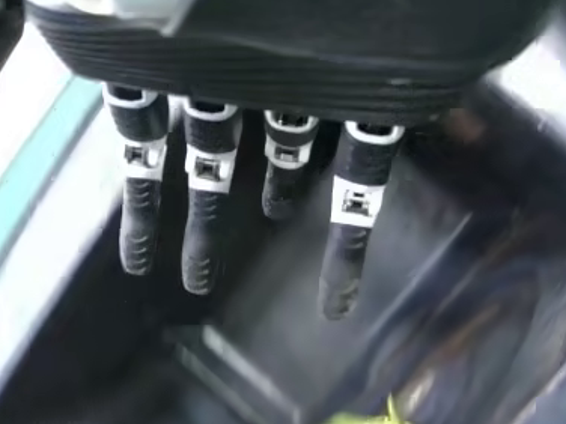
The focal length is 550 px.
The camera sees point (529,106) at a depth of 0.20 m.
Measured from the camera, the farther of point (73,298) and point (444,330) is point (444,330).
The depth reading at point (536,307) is 0.27 m.
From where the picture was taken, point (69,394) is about 0.36 m away.
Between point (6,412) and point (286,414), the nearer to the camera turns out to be point (6,412).
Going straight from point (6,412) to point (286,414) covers 0.32 m.
